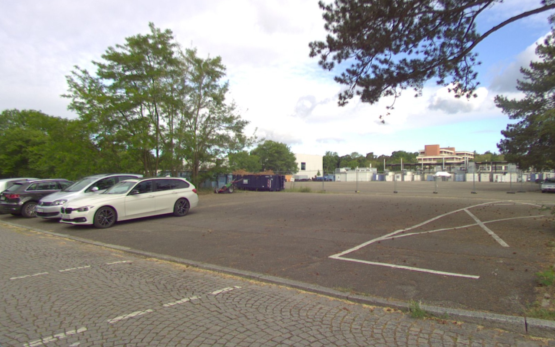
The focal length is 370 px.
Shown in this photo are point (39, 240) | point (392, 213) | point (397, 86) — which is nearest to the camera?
point (39, 240)

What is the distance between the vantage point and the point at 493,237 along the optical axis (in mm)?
7959

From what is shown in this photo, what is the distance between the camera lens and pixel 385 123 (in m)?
12.6

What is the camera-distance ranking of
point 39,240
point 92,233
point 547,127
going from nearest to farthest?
point 39,240
point 92,233
point 547,127

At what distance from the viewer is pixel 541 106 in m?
42.0

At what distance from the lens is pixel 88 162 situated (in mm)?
20211

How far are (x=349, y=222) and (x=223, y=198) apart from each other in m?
12.4

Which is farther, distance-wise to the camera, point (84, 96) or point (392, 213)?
point (84, 96)

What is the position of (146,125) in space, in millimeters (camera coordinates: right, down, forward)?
(-7018, -2514, 20041)

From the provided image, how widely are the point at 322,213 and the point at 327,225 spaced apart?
9.11ft

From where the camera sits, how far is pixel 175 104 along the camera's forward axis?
67.8 feet

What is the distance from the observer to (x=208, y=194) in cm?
2648

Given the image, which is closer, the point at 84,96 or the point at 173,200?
the point at 173,200

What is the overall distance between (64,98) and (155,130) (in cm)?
546

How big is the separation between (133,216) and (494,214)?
11.9 meters

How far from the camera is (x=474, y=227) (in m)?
9.58

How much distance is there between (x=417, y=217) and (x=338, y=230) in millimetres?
3538

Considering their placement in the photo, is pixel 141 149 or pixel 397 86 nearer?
pixel 397 86

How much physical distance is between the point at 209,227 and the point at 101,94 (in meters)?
14.5

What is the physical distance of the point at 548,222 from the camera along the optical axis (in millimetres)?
10103

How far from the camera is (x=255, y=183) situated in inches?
1418

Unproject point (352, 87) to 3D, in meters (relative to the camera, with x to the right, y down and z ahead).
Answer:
(2.34, -2.63, 11.52)

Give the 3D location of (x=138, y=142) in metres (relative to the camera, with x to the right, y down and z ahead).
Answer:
(-7.32, -1.62, 19.70)
